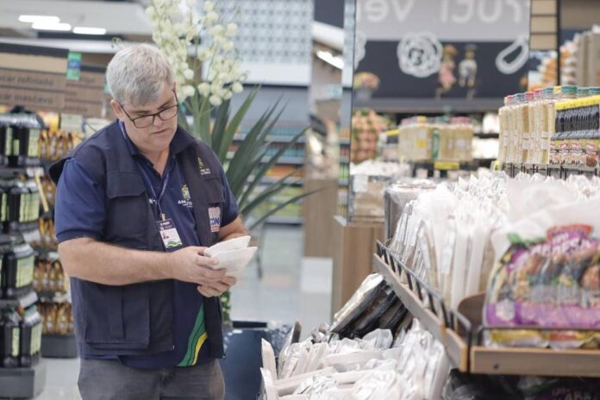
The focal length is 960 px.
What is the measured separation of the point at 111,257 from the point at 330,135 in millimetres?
15990

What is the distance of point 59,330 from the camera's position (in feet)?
23.7

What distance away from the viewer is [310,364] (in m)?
3.18

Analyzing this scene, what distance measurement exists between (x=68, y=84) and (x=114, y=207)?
4.93 metres

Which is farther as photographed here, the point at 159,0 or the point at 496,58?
the point at 496,58

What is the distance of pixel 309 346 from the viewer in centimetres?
328

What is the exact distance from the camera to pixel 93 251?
261 centimetres

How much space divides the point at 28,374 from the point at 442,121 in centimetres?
380

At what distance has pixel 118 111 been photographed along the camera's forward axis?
8.93 ft

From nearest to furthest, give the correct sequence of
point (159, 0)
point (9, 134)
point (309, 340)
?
point (309, 340), point (159, 0), point (9, 134)

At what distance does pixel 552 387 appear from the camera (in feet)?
7.00

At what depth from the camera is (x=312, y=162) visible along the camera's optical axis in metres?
19.3

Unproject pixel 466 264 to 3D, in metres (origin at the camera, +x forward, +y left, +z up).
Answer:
(2.00, -0.35, -0.13)

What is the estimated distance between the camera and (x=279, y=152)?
470cm

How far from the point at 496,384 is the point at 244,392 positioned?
2256 millimetres

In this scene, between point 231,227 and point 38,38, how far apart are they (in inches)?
533

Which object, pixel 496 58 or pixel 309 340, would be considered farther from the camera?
pixel 496 58

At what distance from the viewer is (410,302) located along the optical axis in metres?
2.33

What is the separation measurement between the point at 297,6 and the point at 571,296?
23.2 meters

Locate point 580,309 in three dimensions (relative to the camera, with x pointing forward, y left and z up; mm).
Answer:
(1882, -552, -215)

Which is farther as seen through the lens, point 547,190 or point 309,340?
point 309,340

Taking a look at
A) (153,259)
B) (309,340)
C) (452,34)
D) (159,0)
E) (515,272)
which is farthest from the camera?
(452,34)

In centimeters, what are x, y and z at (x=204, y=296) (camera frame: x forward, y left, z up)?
(281, 28, -28)
